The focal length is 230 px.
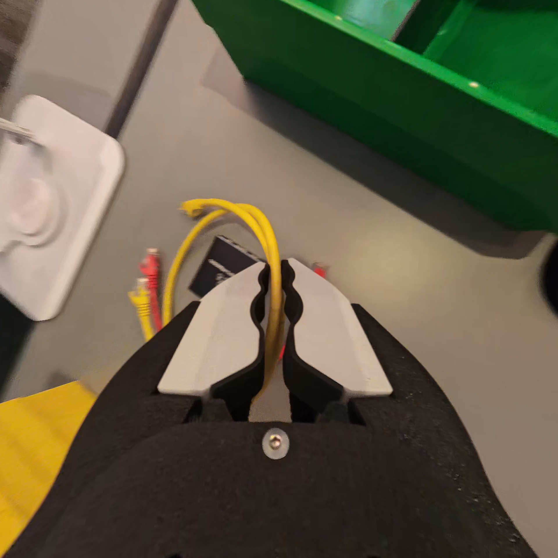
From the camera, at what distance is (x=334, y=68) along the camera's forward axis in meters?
0.125

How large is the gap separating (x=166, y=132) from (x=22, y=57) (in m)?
0.227

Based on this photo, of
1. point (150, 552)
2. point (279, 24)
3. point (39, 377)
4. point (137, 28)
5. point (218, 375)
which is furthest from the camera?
point (39, 377)

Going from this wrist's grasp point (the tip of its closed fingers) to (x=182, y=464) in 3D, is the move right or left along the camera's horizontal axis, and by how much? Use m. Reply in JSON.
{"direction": "left", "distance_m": 0.018}

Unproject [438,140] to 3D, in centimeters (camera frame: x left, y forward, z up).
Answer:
(-8.7, 12.8, 7.5)

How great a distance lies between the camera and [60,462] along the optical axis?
0.191 m

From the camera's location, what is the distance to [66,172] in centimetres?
26.0

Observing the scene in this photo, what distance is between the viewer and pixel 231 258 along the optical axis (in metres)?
0.200

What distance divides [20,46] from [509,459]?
2320mm

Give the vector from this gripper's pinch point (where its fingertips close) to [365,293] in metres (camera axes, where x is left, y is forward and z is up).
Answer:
(-0.074, 0.053, -0.020)

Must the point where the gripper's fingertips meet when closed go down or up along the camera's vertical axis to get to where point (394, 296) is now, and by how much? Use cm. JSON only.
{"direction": "down", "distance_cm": 2.3}

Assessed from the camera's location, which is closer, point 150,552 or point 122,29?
point 150,552

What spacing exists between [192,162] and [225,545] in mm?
259

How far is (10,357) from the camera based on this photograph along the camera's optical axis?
292 millimetres

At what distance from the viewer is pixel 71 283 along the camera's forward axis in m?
0.266

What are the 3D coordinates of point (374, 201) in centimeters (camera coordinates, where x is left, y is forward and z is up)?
(-7.9, 19.3, 6.4)

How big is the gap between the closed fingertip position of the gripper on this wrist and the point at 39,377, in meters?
0.341

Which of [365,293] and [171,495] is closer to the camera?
[171,495]

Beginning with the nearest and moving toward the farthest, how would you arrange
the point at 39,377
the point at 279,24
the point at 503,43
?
1. the point at 279,24
2. the point at 503,43
3. the point at 39,377

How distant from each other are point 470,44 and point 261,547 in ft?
0.947

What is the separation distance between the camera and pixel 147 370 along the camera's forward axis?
0.222 ft

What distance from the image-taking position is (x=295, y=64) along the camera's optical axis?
0.145m

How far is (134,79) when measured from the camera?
243 mm

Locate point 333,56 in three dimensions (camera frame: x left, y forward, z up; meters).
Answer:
(-0.027, 0.117, 0.111)

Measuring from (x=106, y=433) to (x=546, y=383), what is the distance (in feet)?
0.865

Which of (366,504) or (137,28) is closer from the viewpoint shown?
(366,504)

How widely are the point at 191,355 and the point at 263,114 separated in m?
0.222
